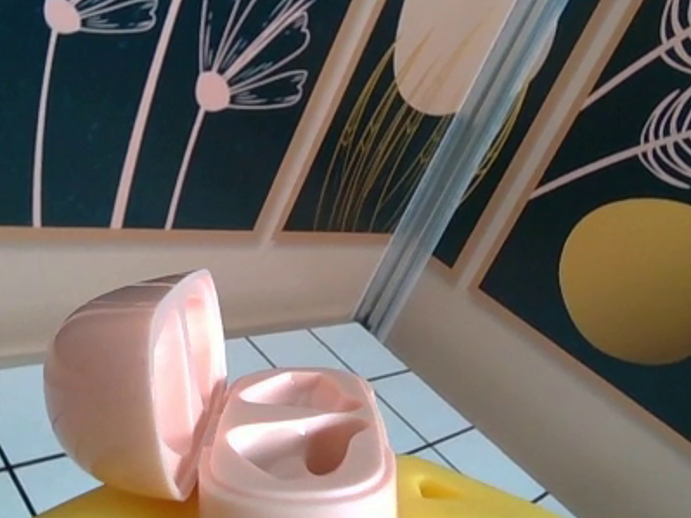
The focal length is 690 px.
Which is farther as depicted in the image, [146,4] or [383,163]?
[383,163]

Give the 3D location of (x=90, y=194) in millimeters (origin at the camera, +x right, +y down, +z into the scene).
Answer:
(-205, -52, 536)

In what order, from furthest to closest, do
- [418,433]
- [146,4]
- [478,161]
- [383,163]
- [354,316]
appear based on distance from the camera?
1. [354,316]
2. [478,161]
3. [383,163]
4. [418,433]
5. [146,4]

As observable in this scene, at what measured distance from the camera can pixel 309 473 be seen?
83mm

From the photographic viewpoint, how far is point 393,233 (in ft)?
2.944

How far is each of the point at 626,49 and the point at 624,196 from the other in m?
0.159

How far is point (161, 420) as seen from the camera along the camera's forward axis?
0.245 ft

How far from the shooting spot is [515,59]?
81.1cm

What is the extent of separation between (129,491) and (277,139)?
59.3cm

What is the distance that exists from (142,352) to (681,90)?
2.516ft

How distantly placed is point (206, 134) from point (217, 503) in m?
0.545

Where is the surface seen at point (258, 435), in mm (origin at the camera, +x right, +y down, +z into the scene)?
(-10, 21, 81)

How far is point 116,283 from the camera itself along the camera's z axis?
60.7 centimetres

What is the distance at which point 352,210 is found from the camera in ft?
2.636

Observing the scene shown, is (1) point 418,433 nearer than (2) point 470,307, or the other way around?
(1) point 418,433

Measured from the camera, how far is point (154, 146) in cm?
55.4

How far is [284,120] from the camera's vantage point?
64.2cm
